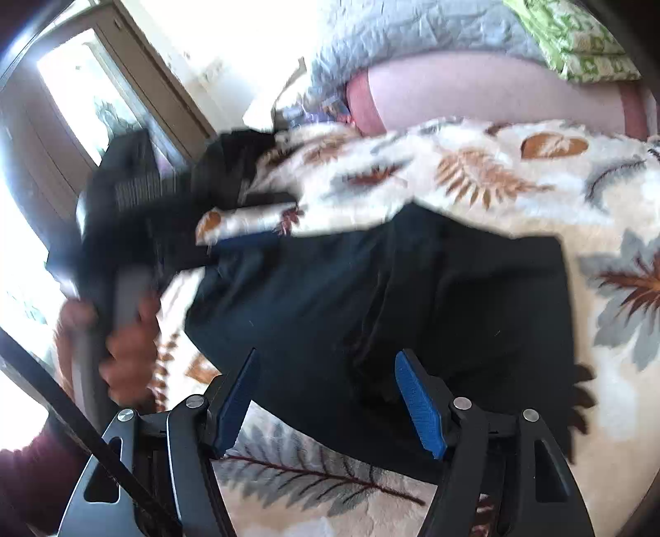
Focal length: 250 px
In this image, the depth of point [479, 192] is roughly 9.2 inches.
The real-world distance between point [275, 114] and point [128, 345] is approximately 29.6 inches.
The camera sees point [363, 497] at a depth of 4.4 inches.
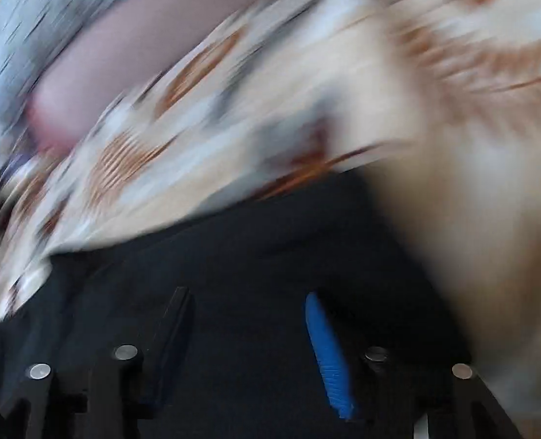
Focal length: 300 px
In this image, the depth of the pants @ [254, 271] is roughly 5.9 inches.
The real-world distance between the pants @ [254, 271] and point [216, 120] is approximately 7.0 inches.
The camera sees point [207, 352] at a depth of 5.5 inches.
